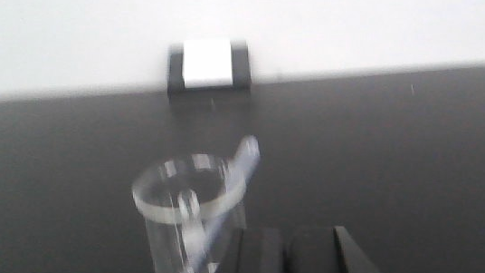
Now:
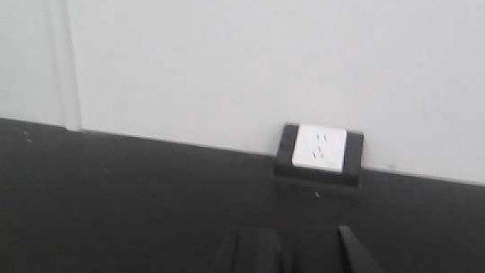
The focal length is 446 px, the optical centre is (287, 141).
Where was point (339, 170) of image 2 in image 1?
[230, 83]
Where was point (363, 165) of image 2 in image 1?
[252, 75]
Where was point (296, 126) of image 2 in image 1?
[181, 49]
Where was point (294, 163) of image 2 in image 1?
[186, 85]
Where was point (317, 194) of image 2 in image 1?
[212, 103]
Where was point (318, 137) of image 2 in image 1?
[204, 55]
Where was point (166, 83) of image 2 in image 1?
[35, 28]
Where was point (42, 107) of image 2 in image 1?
out of view
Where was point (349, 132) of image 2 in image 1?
[233, 46]
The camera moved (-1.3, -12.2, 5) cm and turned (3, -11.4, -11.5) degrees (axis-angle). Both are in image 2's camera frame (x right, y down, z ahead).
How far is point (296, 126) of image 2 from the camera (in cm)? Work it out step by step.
Same point in image 1: (181, 49)
Lens distortion: small
Without the rotation = (181, 49) rotated by (-3, 11.4, 11.5) degrees = (289, 65)
Parallax in y = 65 − 126 = -61 px
Pixels from centre = 65 − 141 = -76 px
Depth = (focal length × move down − pixels from centre × move ahead) ÷ parallax = (446 × (-12.2) − (-76) × 5) ÷ (-61) = (-5441.2 − (-380)) ÷ (-61) = -5061.2 ÷ (-61) = 83.0 cm
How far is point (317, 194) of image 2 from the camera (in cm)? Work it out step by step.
Same point in image 1: (212, 103)
Lens distortion: small
Without the rotation = (212, 103) rotated by (-3, 11.4, 11.5) degrees = (308, 122)
Parallax in y = 122 − 194 = -72 px
Pixels from centre = 122 − 141 = -19 px
Depth = (focal length × move down − pixels from centre × move ahead) ÷ parallax = (446 × (-12.2) − (-19) × 5) ÷ (-72) = (-5441.2 − (-95)) ÷ (-72) = -5346.2 ÷ (-72) = 74.3 cm
